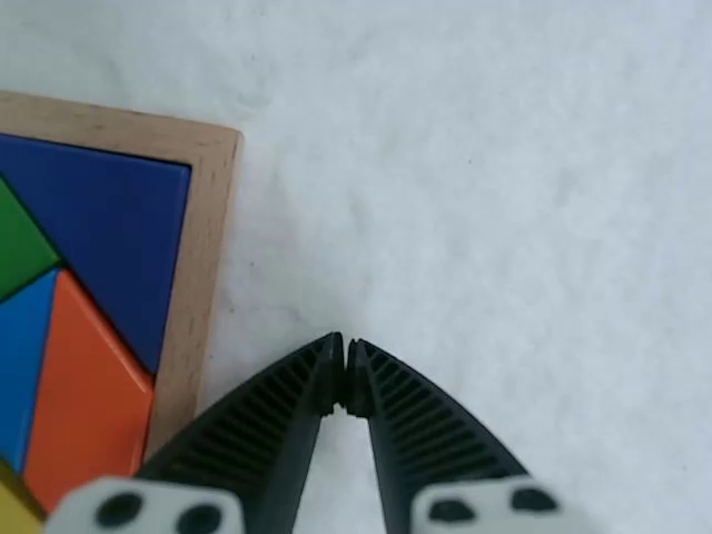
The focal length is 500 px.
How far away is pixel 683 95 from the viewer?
0.133 metres

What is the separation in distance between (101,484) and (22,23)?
0.354 feet

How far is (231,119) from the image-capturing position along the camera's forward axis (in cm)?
12.2

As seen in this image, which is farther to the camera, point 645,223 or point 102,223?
point 645,223

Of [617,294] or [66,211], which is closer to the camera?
[66,211]

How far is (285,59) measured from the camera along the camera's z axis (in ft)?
0.404

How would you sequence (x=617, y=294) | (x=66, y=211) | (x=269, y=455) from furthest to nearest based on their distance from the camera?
(x=617, y=294) → (x=66, y=211) → (x=269, y=455)

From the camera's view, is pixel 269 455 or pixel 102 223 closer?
pixel 269 455

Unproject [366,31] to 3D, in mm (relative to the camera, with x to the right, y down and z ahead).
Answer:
(0, -58, 125)

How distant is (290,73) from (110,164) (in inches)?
1.84

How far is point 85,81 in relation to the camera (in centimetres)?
11.9

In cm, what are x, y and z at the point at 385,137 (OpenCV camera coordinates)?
(0.5, -3.3, 12.6)

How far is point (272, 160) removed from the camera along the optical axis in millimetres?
124

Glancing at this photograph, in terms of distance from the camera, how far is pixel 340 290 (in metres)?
0.126

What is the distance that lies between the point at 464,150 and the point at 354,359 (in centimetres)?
5.9

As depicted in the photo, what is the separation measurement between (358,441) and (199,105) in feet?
0.302

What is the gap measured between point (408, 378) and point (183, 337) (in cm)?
5.2

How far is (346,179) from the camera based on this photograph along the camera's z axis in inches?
4.94

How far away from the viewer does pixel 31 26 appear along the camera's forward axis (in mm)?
117

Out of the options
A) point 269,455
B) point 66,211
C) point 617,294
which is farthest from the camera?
point 617,294

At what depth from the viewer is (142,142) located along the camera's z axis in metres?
0.112

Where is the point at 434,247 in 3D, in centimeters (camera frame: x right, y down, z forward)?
(1.7, -0.5, 12.8)

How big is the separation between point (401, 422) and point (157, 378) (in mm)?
58
